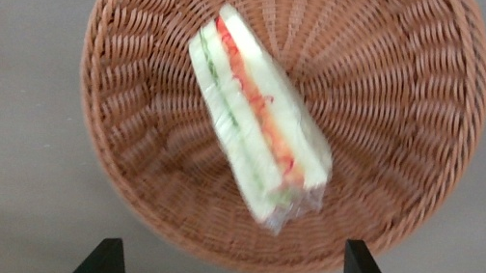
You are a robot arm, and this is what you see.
For alignment with the sandwich, what lateral step should the arm take? In mm, please.

right: 8 mm

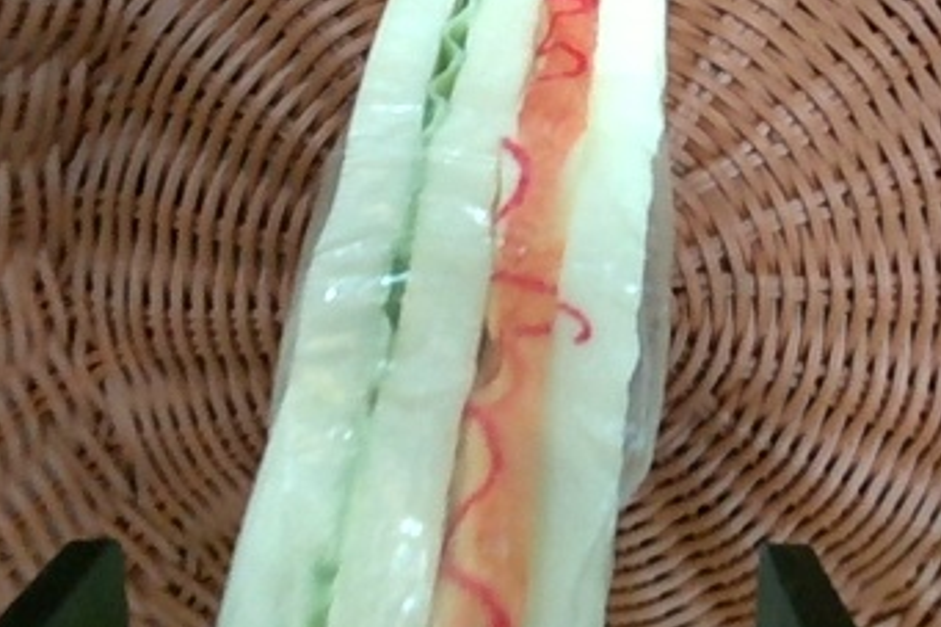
For alignment with the sandwich at x=470, y=396, what lateral step should the arm take? In mm, please.

right: 4 mm

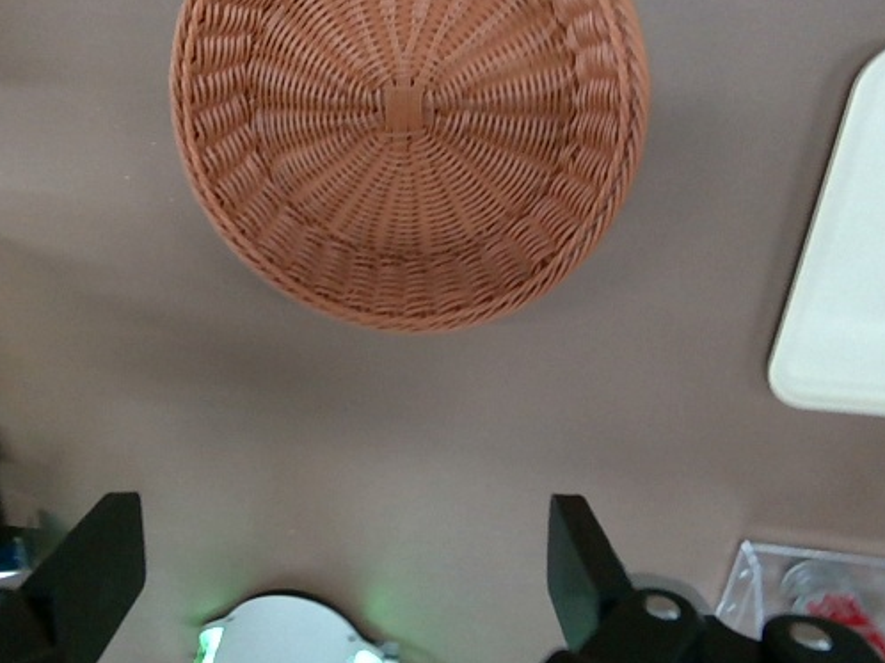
For alignment with the bare wicker basket at x=411, y=87, what lateral step should the arm take? In mm, please.

right: 20 mm

